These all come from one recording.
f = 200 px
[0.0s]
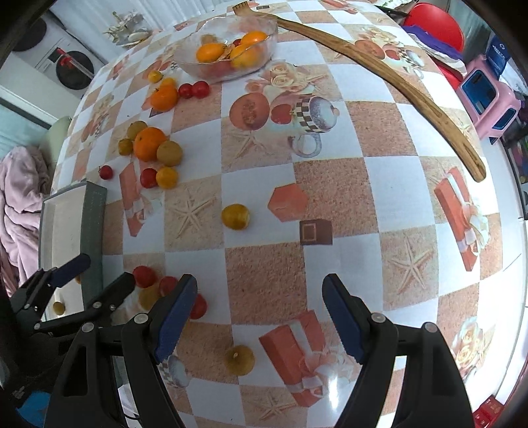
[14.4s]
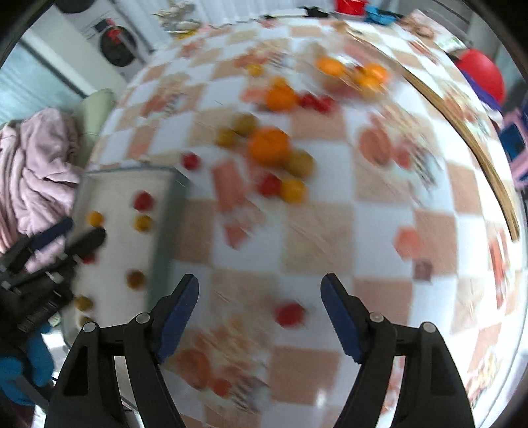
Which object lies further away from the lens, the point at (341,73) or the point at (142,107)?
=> point at (142,107)
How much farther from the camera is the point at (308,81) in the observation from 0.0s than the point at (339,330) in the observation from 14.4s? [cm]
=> 9.5
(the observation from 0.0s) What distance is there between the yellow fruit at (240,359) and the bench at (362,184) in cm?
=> 17.1
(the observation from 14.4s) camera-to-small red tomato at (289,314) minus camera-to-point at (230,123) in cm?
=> -7.3
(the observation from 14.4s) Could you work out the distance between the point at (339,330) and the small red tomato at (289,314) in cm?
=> 7.1
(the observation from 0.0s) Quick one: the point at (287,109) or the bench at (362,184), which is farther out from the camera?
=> point at (287,109)
